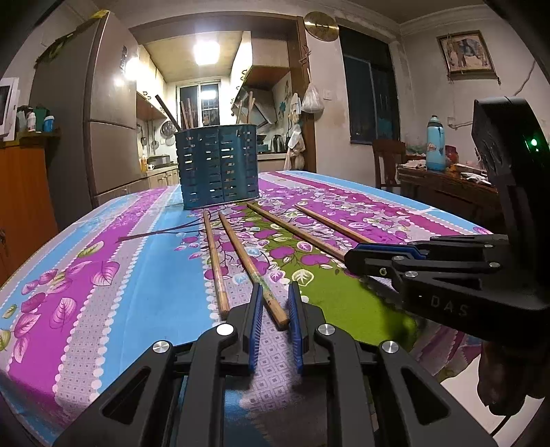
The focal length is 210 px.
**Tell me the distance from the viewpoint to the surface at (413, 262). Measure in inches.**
3.8 inches from the camera.

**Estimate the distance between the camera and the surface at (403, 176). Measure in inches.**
The depth is 38.4 inches.

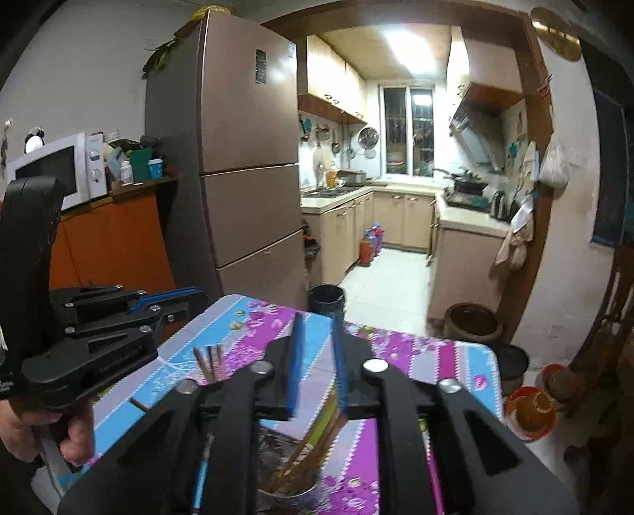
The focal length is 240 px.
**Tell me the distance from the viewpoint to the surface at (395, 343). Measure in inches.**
20.0 inches from the camera.

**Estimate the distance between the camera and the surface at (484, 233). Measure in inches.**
The depth is 46.7 inches.

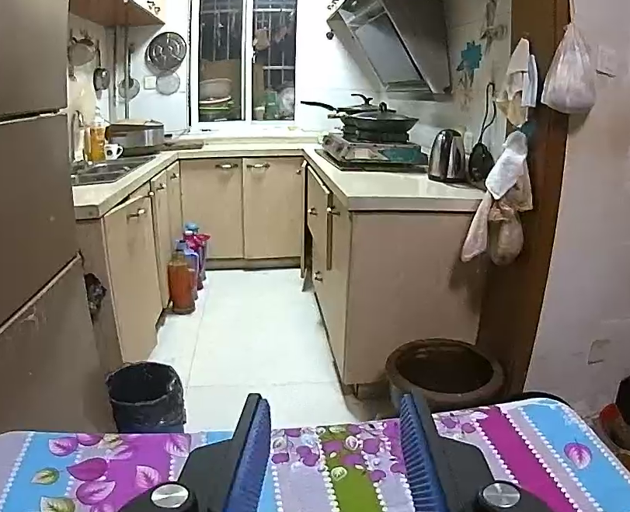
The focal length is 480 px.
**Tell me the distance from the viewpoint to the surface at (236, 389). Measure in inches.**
72.6 inches from the camera.

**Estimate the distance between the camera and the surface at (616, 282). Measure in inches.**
The depth is 54.7 inches.

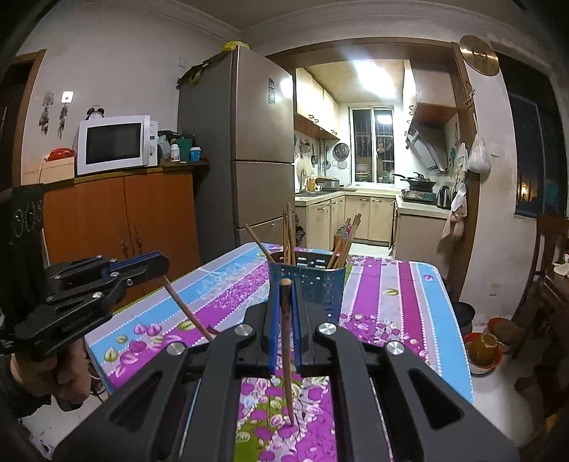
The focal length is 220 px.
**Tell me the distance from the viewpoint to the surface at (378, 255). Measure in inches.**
106.4 inches from the camera.

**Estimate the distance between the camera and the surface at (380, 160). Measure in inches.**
The depth is 128.4 inches.

